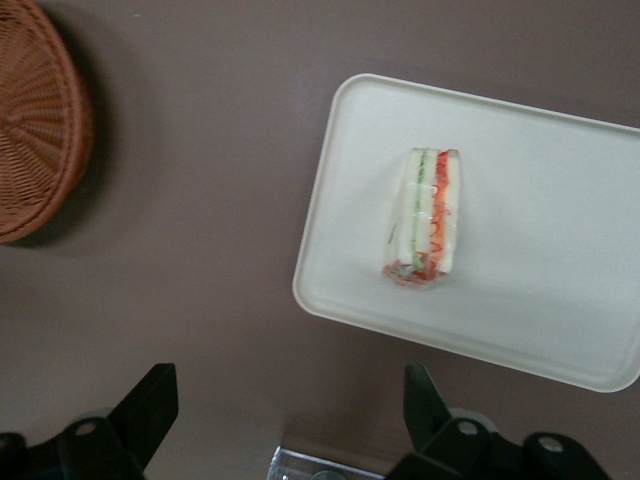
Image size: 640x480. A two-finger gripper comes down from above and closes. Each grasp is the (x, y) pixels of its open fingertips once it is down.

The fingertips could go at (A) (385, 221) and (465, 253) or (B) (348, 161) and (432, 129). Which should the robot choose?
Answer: A

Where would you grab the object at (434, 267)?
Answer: [[379, 231], [474, 243]]

